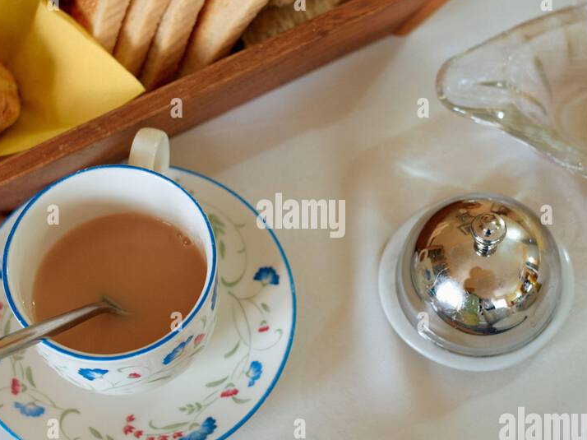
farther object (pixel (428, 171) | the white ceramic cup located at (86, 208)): Pixel (428, 171).
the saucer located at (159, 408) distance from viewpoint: 482 mm.
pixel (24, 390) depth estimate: 477 mm.
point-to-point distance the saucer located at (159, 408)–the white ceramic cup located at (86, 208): 90 mm.
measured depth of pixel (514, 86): 520 mm.
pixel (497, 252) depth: 467 mm.
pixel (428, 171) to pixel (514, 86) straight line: 55 mm.
